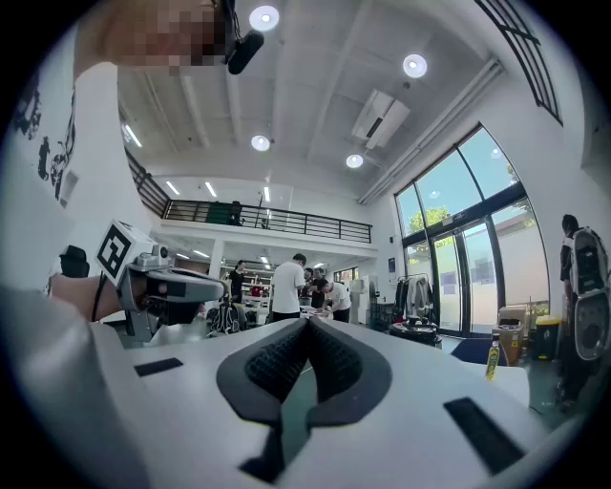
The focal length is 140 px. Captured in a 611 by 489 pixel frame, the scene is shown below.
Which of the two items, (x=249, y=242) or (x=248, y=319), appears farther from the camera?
(x=249, y=242)

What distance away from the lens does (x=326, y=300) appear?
303.8 cm

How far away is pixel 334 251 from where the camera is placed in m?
5.55

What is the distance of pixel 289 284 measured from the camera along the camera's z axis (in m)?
2.42

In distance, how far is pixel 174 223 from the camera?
4250 mm

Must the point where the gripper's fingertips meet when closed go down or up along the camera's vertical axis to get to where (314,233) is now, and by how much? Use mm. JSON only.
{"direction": "up", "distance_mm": 637}

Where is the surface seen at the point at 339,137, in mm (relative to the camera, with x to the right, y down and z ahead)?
(1190, -4283, 4708)

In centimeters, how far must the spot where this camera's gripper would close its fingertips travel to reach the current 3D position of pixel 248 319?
468.8

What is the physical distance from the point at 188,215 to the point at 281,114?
17.037ft

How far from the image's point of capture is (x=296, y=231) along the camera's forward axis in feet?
18.70

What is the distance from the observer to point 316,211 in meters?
6.06

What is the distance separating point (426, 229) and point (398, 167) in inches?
95.75

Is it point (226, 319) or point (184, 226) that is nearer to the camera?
point (226, 319)

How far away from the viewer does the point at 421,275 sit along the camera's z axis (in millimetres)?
3494

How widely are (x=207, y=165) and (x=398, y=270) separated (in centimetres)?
905.1

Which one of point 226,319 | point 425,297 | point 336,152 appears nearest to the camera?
point 226,319

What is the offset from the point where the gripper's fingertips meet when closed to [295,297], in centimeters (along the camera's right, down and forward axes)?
(-21.7, 79.9, 230.2)

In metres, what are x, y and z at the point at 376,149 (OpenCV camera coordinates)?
(2.724, -3.948, 4.812)

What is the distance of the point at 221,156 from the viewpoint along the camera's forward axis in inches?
210.28

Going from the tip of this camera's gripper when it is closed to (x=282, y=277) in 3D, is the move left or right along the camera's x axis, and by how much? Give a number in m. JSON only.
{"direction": "left", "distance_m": 0.455}

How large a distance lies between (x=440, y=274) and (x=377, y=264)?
2.70 m

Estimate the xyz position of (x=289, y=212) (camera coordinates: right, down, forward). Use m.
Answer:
(-0.737, -1.400, 5.561)

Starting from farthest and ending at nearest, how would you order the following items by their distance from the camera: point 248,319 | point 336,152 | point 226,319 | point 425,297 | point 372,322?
point 336,152 > point 372,322 > point 248,319 > point 425,297 > point 226,319

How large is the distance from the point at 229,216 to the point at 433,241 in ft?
23.53

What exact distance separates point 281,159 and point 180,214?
4918 mm

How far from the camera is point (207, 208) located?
16.465 feet

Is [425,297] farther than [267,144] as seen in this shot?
No
